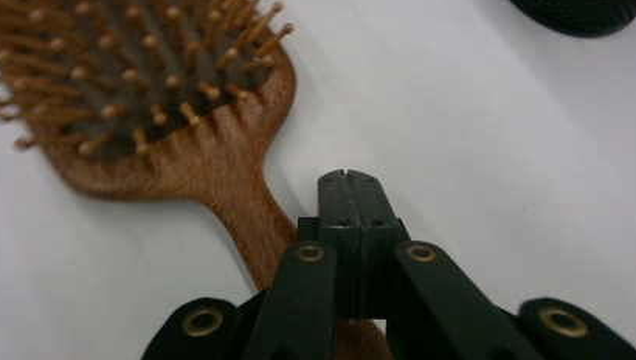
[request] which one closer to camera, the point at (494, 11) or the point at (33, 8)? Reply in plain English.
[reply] The point at (33, 8) is the nearer one.
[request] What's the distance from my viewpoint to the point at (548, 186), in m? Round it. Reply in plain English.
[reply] Close to 0.13 meters.
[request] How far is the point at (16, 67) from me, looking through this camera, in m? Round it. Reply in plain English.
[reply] Around 0.08 meters.
